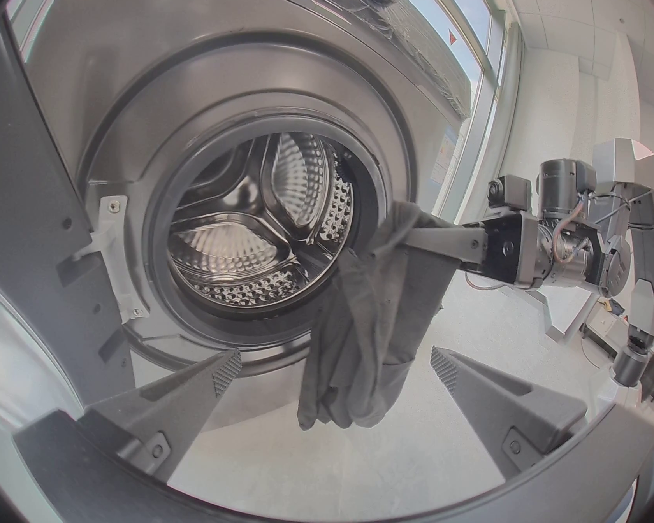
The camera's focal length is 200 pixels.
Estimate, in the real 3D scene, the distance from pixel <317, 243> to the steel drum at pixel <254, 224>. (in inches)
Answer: About 7.8 inches apart.
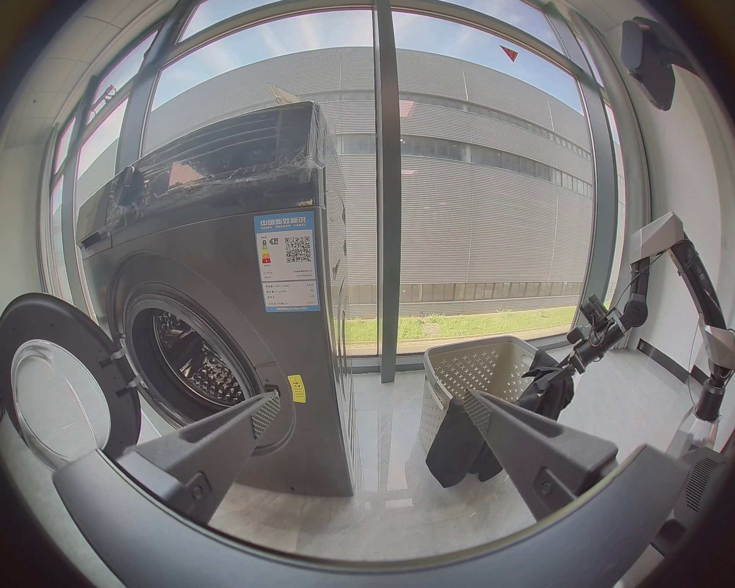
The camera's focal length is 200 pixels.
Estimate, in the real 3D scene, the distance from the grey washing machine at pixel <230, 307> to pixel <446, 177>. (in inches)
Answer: About 33.7 inches apart.
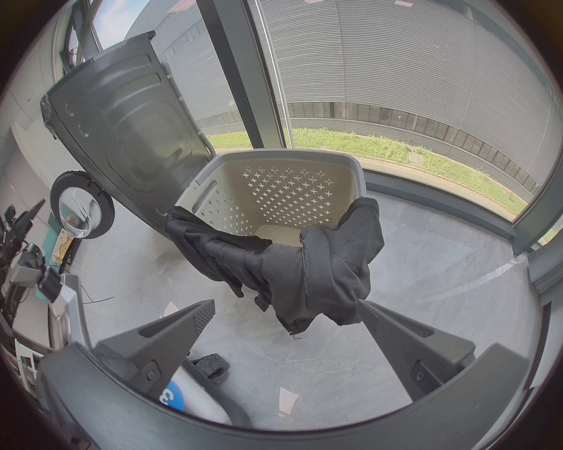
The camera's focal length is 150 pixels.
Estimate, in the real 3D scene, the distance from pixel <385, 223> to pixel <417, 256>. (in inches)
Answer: About 7.0 inches apart.
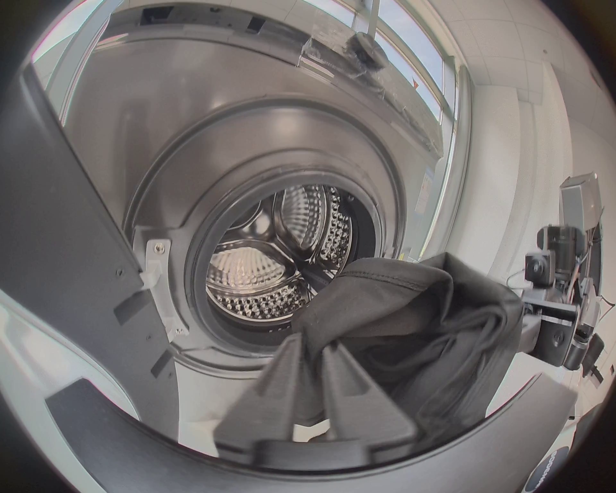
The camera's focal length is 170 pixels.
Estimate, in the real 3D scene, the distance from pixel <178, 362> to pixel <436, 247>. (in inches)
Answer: About 96.8 inches apart.
